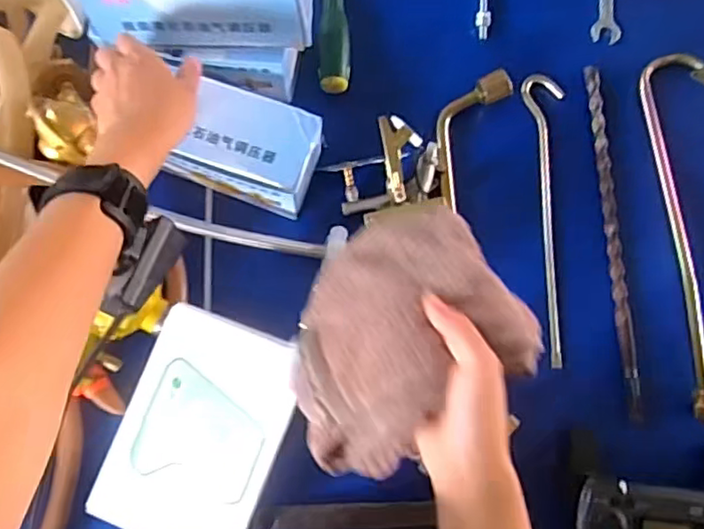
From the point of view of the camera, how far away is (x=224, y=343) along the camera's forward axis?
19.93 inches

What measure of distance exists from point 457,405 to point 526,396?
0.836 feet

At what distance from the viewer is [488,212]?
62.9cm

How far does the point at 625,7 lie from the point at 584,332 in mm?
331

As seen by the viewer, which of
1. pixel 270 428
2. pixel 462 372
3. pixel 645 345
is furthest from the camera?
pixel 645 345

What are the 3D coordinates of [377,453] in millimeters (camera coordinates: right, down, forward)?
(16, 123, 401)

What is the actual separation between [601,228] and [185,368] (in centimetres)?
41.0

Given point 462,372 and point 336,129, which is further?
point 336,129

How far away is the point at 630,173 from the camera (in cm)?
61.7

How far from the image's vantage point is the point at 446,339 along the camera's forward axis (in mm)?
386

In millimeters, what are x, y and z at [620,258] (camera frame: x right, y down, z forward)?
(256, -5, 609)

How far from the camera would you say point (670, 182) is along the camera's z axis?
61.0cm

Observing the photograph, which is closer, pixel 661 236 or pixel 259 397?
pixel 259 397

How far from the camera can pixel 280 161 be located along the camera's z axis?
54.0 cm

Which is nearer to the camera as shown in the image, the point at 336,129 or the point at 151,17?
the point at 151,17

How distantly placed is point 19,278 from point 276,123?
29.4 cm

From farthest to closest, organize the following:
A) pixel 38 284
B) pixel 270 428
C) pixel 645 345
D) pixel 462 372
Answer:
pixel 645 345 → pixel 270 428 → pixel 462 372 → pixel 38 284

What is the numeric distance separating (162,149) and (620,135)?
1.458 feet

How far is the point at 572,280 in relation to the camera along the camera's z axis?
0.60m

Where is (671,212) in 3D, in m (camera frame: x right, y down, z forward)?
(0.303, -0.048, 0.609)

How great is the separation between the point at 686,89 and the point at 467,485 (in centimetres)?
47.6

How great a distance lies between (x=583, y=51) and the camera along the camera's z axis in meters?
0.64

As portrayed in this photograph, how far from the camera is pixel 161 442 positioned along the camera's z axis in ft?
1.58
